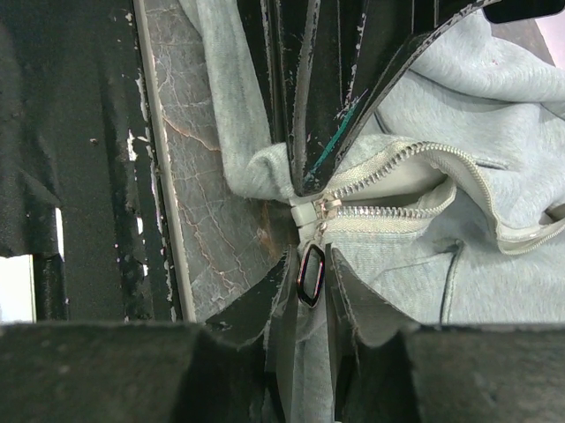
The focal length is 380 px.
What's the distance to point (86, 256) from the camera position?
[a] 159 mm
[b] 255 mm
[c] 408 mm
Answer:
[a]
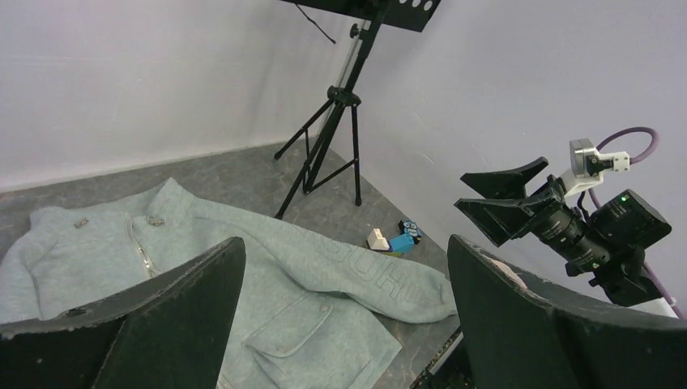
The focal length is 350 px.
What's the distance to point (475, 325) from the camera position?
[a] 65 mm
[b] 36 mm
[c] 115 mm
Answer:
[c]
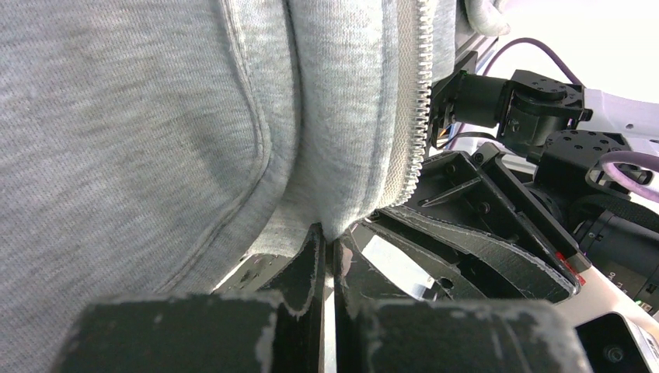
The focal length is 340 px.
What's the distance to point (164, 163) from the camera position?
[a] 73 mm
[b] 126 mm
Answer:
[b]
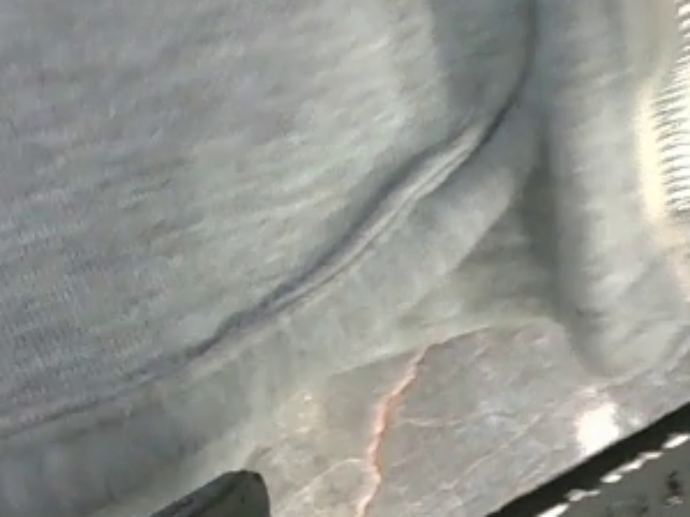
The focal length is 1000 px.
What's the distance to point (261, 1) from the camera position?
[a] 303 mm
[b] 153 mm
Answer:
[b]
